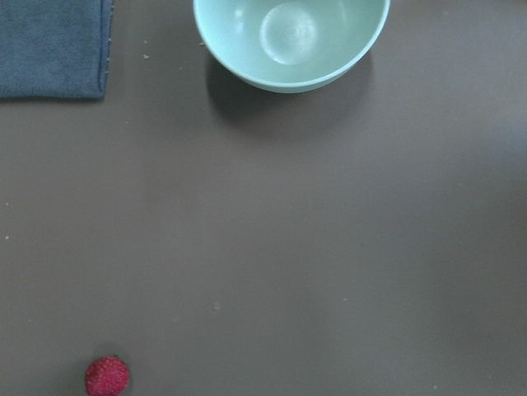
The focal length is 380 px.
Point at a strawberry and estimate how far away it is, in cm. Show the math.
Pixel: (107, 375)
Opposite edges: (85, 376), (128, 376)
Span in pixels = 128 - 85 = 43 px
True span ≈ 3.1 cm
Distance from the camera = focal length × true span / span in pixels = 380 × 3.1 / 43 = 27.4 cm
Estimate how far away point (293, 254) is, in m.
0.299
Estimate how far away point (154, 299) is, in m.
0.306
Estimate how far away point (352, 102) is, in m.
0.306
